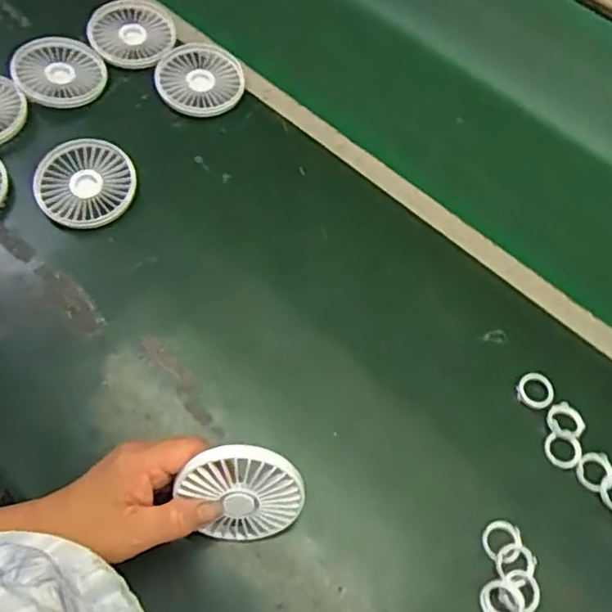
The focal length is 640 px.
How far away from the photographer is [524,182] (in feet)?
2.151

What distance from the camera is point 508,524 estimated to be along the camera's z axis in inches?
18.76

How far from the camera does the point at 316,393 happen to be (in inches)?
20.70

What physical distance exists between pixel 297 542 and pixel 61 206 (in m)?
0.355

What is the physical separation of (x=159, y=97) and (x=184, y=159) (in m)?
0.077

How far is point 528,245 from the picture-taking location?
24.89 inches

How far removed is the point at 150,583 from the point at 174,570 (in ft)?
0.062

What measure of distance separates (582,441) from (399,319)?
6.99 inches

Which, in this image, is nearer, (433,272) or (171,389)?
(171,389)

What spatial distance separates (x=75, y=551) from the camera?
385mm

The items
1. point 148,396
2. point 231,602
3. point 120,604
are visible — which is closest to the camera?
point 120,604

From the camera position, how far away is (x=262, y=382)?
526mm

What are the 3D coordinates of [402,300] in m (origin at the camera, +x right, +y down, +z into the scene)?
(0.087, -0.005, 0.573)

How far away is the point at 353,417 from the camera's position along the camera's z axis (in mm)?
516

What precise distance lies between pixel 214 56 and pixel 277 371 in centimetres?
35.4

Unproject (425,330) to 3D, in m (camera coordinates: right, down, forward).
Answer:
(0.105, 0.022, 0.558)

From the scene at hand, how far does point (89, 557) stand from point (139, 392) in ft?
0.480

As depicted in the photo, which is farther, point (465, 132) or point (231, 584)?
point (465, 132)

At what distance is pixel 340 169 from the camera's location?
0.622 metres

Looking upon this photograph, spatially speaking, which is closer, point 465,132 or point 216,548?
point 216,548

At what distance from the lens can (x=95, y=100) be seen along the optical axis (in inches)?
25.31

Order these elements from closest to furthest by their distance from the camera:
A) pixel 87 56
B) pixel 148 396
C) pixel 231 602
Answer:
1. pixel 231 602
2. pixel 148 396
3. pixel 87 56

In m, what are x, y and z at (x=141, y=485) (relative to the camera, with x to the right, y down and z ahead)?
(-0.106, 0.116, 0.412)
